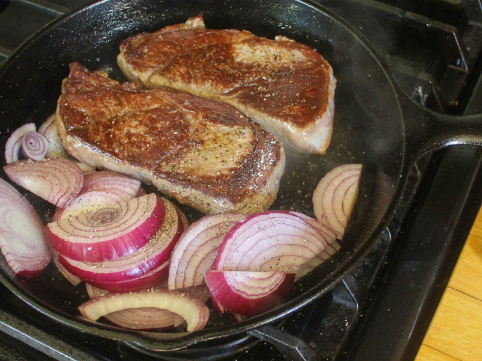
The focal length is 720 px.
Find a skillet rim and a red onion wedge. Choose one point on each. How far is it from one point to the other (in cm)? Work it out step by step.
Skillet rim: pixel (216, 331), depth: about 42.4 cm
Red onion wedge: pixel (149, 299), depth: about 47.6 cm
Offset across the image: about 5.0 cm
Depth offset = 47.6 - 42.4 = 5.2 cm
Straight-line distance = sqrt(offset across the image^2 + depth offset^2) = sqrt(5.0^2 + 5.2^2) = 7.2 cm
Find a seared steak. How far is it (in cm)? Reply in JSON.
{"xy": [170, 143], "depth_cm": 54.2}
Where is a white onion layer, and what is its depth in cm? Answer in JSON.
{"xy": [14, 225], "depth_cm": 49.0}
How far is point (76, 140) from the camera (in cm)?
53.6
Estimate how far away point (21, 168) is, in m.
0.53
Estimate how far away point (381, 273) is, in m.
0.52
